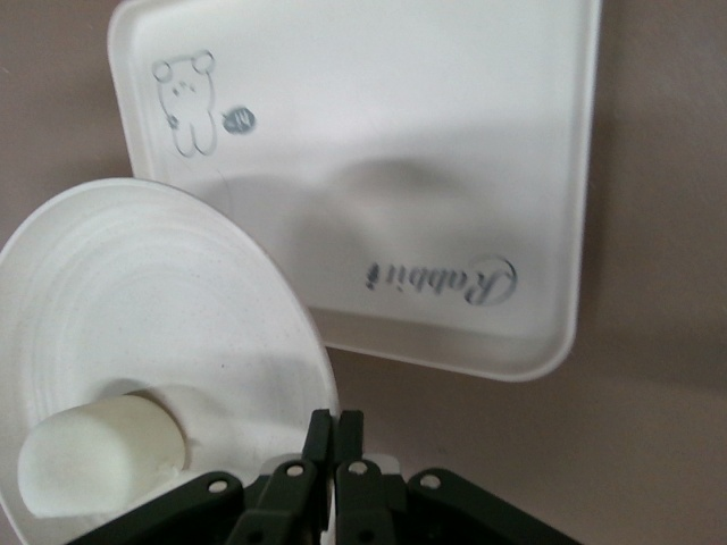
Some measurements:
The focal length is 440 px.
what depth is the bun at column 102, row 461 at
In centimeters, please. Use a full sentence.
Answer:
The distance from the camera to the bun at column 102, row 461 is 16.3 cm.
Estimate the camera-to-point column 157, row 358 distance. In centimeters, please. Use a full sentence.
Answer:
Looking through the camera, point column 157, row 358 is about 19.4 cm away.
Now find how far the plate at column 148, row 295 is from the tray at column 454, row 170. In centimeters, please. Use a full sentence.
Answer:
Between the tray at column 454, row 170 and the plate at column 148, row 295, the distance is 15.4 cm.
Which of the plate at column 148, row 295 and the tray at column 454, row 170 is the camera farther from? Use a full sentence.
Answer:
Of the plate at column 148, row 295 and the tray at column 454, row 170, the more distant from the viewpoint is the tray.
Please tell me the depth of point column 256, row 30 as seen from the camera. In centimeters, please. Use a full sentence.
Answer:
The camera is separated from point column 256, row 30 by 25.1 cm.
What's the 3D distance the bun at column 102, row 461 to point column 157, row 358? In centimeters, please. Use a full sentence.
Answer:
The actual distance between the bun at column 102, row 461 and point column 157, row 358 is close to 4.6 cm.
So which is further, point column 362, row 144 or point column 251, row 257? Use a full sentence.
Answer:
Of the two, point column 362, row 144 and point column 251, row 257, the farther is point column 362, row 144.
